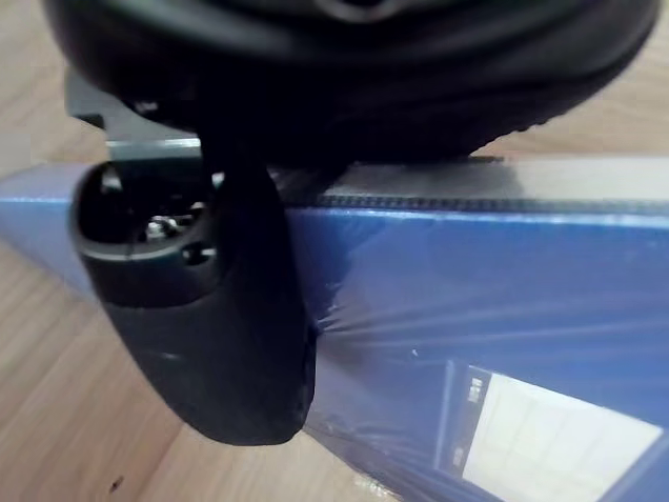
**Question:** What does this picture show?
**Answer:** It shows a close-up of black gripper parts in front of a shiny blue object, which looks like a folder or binder, on a wood-grain surface.

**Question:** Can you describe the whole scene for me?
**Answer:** Black mechanical parts fill the top and left of the view, including a rounded piece and a finger-like piece with an open end. Behind them is a glossy blue item, possibly a folder or binder, with a pale label on its lower right. It all sits over a light wood-grain surface.

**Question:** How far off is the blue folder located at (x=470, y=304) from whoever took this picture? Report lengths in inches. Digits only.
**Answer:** 2.4

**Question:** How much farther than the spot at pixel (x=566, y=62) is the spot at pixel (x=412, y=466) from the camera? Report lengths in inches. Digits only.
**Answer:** 3.6

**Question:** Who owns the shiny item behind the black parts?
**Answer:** Can't tell from the photo.

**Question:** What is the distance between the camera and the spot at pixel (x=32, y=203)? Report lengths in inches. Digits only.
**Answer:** 5.2

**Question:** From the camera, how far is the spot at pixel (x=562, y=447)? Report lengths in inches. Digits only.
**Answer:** 3.4

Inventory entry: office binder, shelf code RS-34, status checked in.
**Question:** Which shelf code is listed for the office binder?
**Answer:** RS-34

